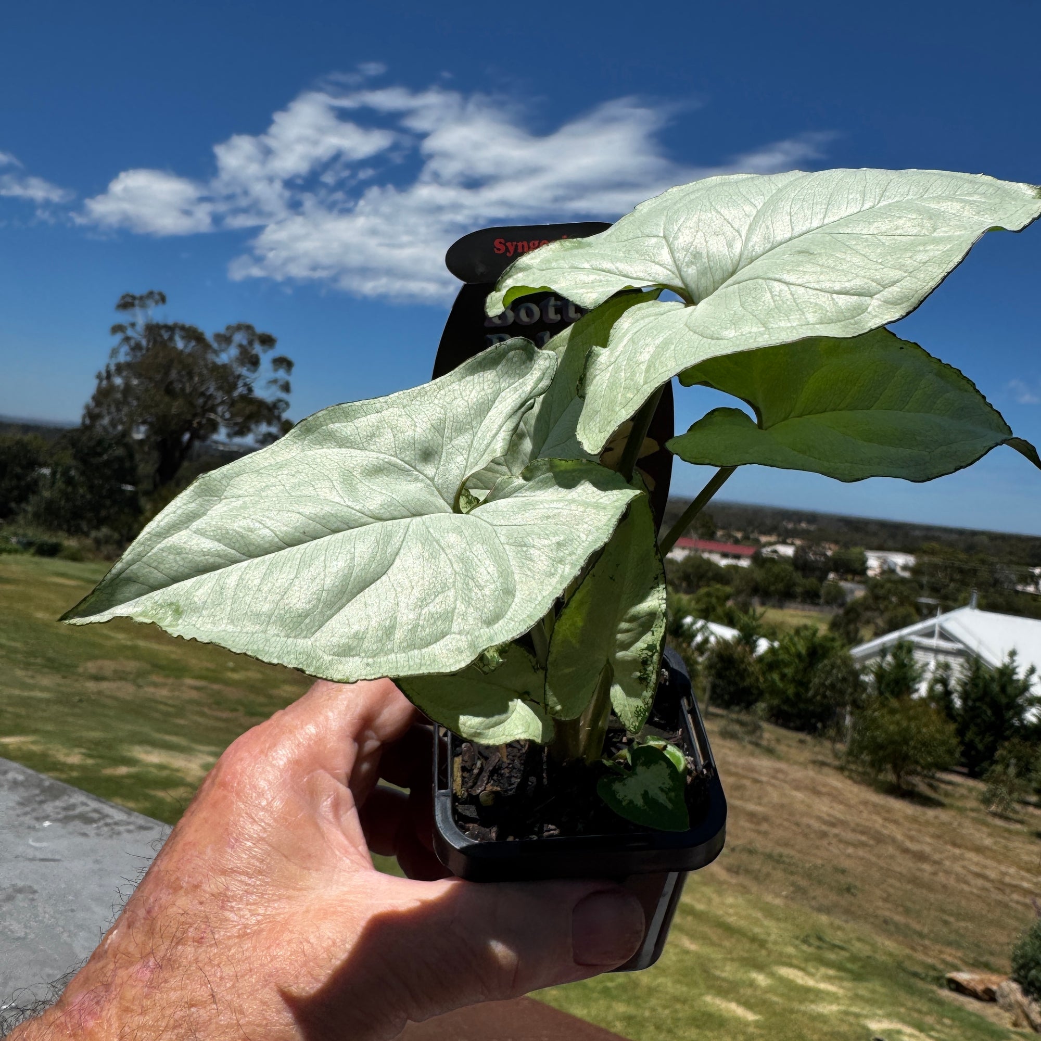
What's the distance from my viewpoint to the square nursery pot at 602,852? 307 mm
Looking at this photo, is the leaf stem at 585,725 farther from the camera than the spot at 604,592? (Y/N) Y
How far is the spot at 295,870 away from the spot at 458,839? 78 mm
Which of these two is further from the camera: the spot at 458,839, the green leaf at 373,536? The spot at 458,839
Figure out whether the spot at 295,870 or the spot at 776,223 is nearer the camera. The spot at 776,223
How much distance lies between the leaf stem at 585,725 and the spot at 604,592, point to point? 65 mm
